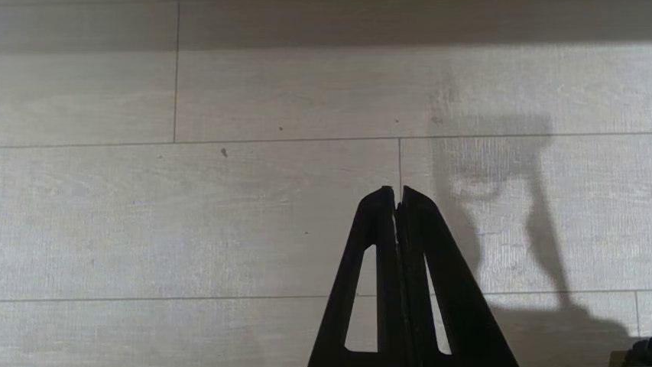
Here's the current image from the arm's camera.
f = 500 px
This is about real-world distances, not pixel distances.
The distance of the point at <94, 144> from the point at <250, 264> is about 25.6cm.
The distance of the point at <66, 240> from the point at <131, 176> is about 11.4cm.
The distance of the point at <372, 37> from the point at <598, 126> is about 30.8cm.
The point at <598, 126> sits 61.4cm from the camera.
